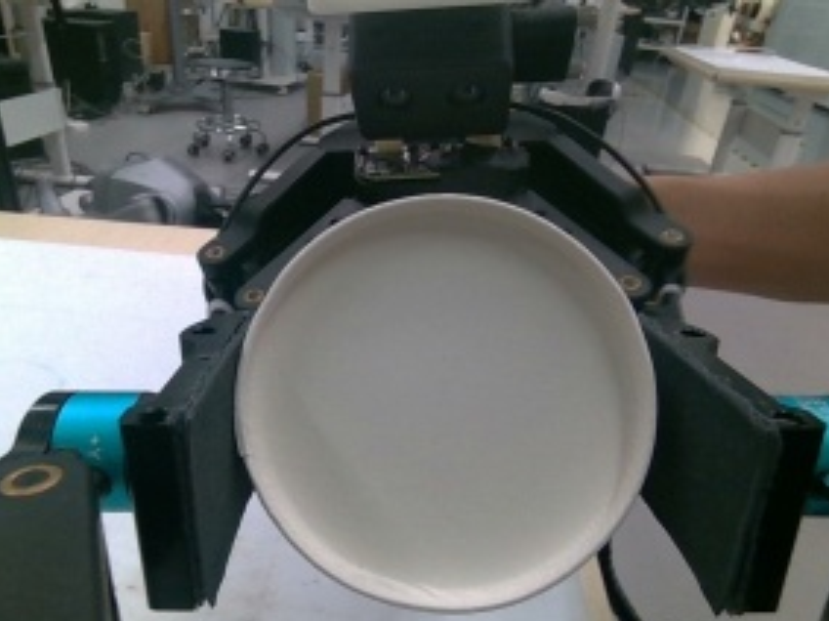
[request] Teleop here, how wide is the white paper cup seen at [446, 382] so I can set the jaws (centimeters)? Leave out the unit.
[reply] 5.3
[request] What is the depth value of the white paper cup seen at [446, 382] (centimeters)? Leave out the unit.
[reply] 8.3
